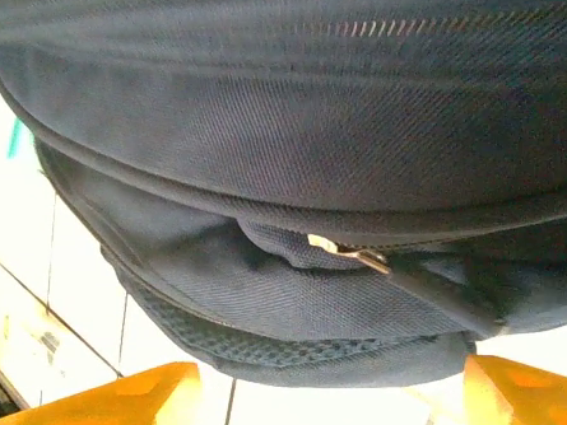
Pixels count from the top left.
Q: Which way — right or left — should the gripper move to back off from the zipper at (454, 299)?
A: left
Q: Measured from the camera's view, what's the offset of the bag at (372, 131) from the zipper at (454, 299) in left/right, up/down and forward/back? [millimetres] Count right and down and forward as positive.
A: -18, -34, -11
